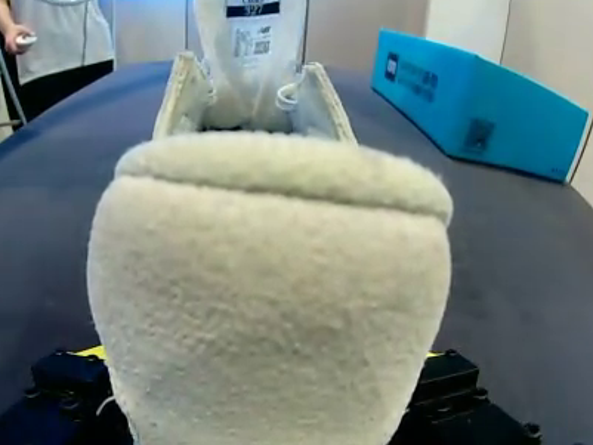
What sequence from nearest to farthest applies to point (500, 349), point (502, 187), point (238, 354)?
point (238, 354) < point (500, 349) < point (502, 187)

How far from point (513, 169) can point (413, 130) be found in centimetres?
17.4

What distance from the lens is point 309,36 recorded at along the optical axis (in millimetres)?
1616

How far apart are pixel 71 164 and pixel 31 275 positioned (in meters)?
0.16

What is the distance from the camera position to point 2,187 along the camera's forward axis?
211mm

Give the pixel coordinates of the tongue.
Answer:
(252, 30)

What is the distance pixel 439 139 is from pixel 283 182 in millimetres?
413

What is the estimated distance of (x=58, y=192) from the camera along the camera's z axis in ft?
0.70

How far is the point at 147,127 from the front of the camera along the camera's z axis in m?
0.34

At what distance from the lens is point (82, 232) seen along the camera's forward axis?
0.18 m

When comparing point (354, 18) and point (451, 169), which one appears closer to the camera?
point (451, 169)

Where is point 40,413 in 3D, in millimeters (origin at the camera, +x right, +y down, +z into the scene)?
(-56, 45, 43)

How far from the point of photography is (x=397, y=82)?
51.3cm

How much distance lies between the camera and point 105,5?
116.3 cm

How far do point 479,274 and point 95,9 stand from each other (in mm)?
1259

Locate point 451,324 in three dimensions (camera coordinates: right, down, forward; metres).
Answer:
(0.095, 0.060, 0.164)

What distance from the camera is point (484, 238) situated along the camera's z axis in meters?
0.24

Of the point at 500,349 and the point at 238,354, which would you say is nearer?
the point at 238,354
